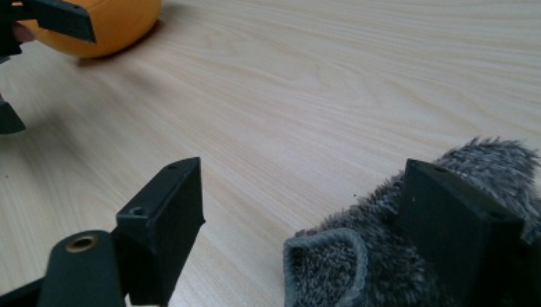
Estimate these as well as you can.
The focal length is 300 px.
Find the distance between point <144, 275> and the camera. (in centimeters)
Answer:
It's about 6.7 cm away.
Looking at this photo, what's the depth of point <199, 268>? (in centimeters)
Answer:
15.0 cm, roughly.
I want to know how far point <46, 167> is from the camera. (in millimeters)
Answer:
Around 240 mm.
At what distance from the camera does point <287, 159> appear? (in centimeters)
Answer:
18.1 cm or so.
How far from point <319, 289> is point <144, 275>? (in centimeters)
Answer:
7.8 cm
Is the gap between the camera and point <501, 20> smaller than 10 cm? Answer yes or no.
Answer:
no
